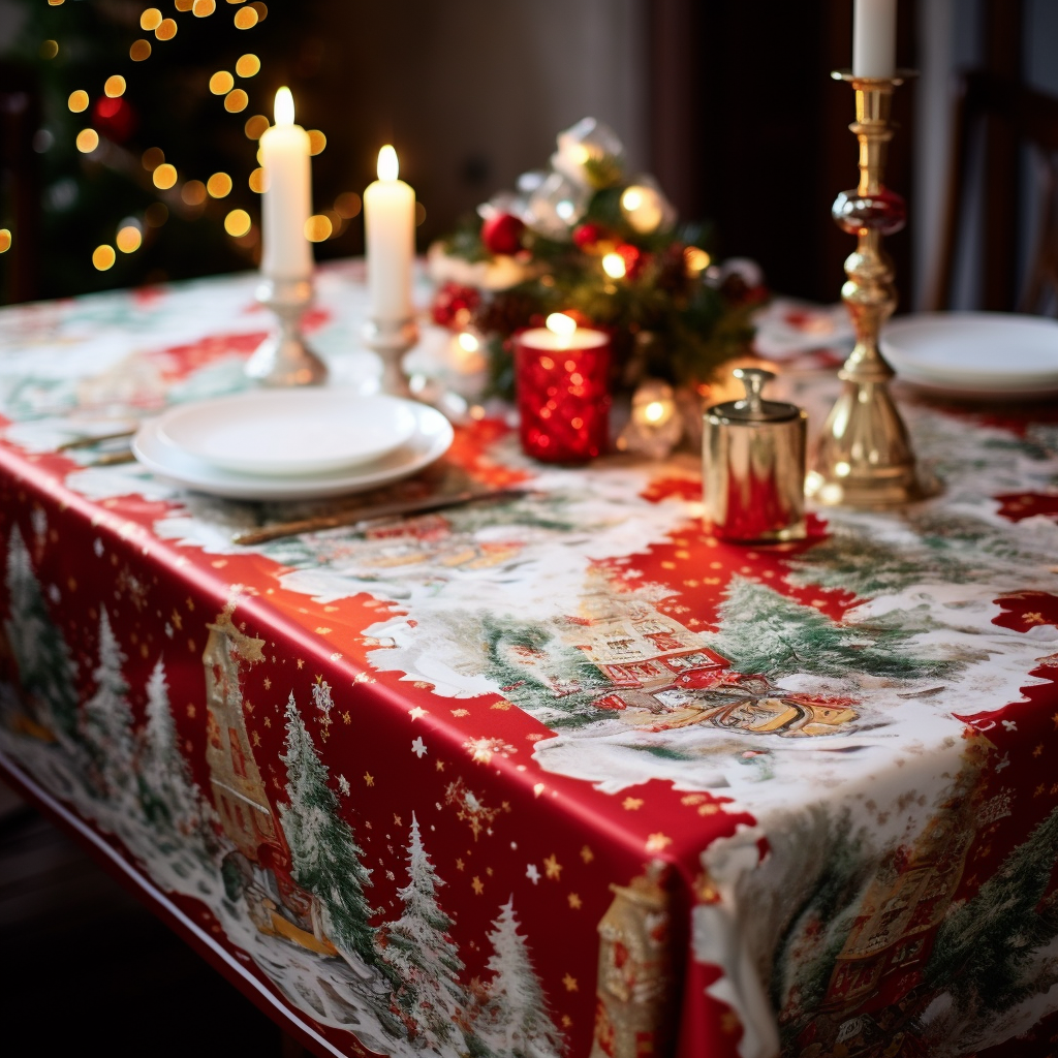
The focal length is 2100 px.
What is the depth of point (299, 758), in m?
1.380
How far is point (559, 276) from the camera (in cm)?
177.9
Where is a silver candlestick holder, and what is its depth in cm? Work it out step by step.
Position in the image: (289, 339)
Edge pixels: (284, 279), (288, 385)
Apparent size = √((288 - 284)² + (385 - 279)²) = 106 px
Physical size ≈ 9.6 cm
Depth = focal length × physical size / apparent size = 2100 × 9.6 / 106 = 190.2 cm
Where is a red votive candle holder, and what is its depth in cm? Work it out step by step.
Position in the image: (563, 391)
Edge pixels: (560, 313), (566, 461)
Apparent size = √((566 - 560)² + (461 - 313)²) = 148 px
Physical size ≈ 11.9 cm
Depth = focal length × physical size / apparent size = 2100 × 11.9 / 148 = 168.9 cm
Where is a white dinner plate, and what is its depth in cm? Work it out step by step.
Position in the image: (298, 487)
Edge pixels: (148, 468), (446, 448)
Apparent size = √((446 - 148)² + (468 - 448)²) = 299 px
Physical size ≈ 23.1 cm
Depth = focal length × physical size / apparent size = 2100 × 23.1 / 299 = 162.2 cm
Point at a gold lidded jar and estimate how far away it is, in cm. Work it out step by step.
Position in the image: (754, 465)
Edge pixels: (752, 367), (756, 540)
Apparent size = √((756 - 752)² + (540 - 367)²) = 173 px
Physical size ≈ 12.4 cm
Depth = focal length × physical size / apparent size = 2100 × 12.4 / 173 = 150.5 cm
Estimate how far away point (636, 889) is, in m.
1.153
